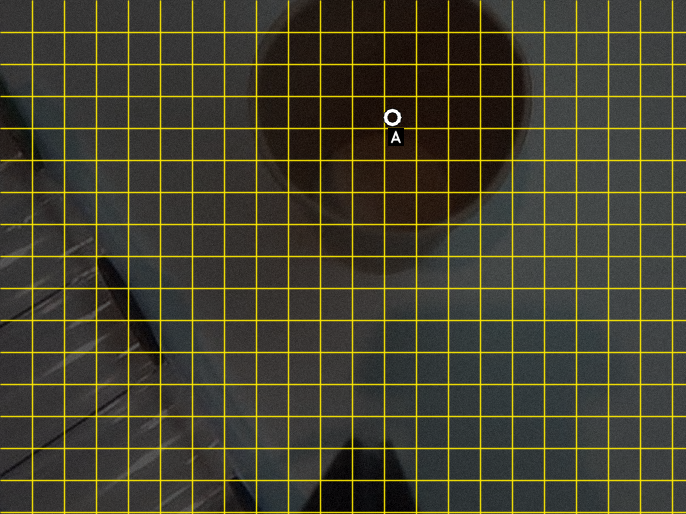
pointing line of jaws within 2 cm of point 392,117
No

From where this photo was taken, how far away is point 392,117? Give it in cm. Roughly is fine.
Judging by eye, point 392,117 is 27 cm from the camera.

